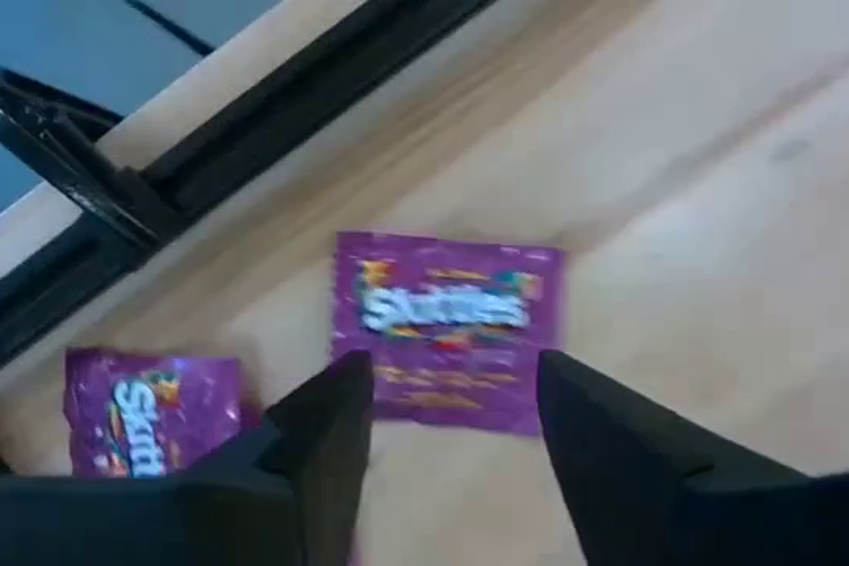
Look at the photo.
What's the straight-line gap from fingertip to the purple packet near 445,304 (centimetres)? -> Close to 8.3 cm.
